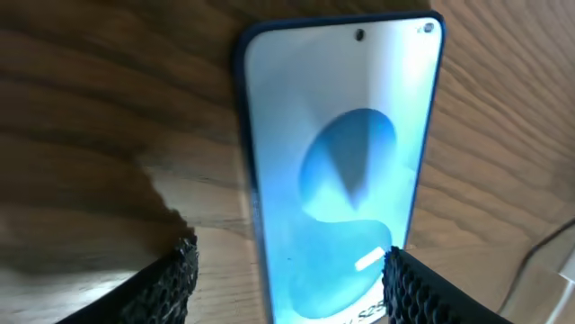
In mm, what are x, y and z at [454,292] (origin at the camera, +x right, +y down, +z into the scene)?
(38, 30, 67)

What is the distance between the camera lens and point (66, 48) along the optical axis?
0.198 ft

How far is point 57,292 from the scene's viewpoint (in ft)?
0.263

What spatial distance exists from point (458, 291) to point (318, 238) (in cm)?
5.3

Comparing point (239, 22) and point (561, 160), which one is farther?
point (561, 160)

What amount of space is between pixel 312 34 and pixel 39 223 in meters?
0.084

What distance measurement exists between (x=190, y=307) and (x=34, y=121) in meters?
0.078

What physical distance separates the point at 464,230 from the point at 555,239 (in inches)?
9.04

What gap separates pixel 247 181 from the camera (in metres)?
0.096

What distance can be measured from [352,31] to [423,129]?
0.053m

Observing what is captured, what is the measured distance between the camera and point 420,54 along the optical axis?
0.322 feet

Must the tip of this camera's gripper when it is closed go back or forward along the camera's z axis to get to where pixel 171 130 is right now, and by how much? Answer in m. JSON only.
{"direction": "back", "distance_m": 0.018}

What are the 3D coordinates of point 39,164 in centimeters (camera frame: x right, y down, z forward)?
(-5.7, 0.0, 6.6)

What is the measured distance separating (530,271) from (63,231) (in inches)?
17.07

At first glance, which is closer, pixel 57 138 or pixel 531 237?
pixel 57 138

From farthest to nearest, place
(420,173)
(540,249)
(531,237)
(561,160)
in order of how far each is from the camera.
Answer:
(540,249), (531,237), (561,160), (420,173)

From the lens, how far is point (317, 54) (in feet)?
0.266

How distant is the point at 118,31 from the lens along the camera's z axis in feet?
0.207

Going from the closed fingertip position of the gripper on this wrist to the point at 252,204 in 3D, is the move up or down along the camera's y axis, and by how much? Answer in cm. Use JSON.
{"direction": "up", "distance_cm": 1.9}

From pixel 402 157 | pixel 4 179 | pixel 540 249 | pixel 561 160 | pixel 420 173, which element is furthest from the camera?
pixel 540 249

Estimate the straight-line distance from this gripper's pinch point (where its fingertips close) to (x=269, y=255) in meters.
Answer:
0.011

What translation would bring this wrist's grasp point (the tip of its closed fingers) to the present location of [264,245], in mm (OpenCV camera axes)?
(-8, -5, 8)

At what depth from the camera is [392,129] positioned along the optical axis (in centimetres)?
10.7

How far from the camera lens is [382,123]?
10.3 cm

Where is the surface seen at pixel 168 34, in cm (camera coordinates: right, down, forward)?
(-2.9, -3.0, 6.8)

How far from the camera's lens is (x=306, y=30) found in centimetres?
7.7

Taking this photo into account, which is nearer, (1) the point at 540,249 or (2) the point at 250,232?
(2) the point at 250,232
